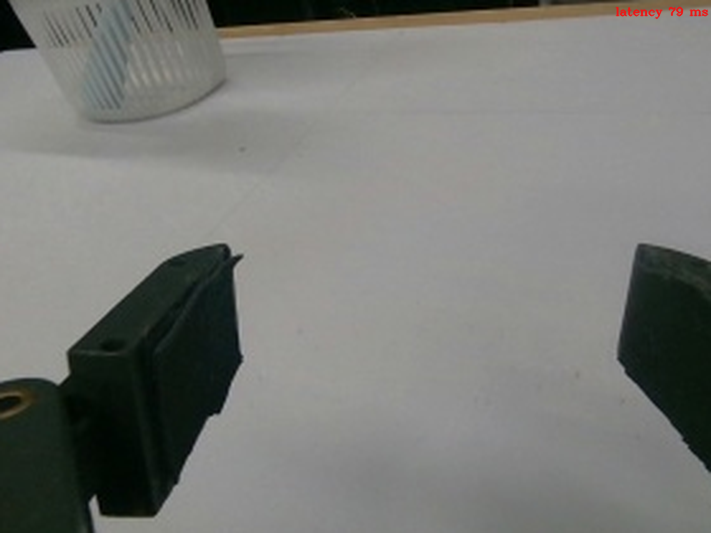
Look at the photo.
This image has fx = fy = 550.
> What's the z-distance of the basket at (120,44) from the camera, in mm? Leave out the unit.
365
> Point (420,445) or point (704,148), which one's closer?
point (420,445)
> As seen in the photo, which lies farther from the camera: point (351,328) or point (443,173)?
point (443,173)
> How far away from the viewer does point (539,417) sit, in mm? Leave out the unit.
160
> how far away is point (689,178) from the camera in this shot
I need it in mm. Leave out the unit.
226
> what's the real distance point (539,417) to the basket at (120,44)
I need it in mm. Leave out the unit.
347
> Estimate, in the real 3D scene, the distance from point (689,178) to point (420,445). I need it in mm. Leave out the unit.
166
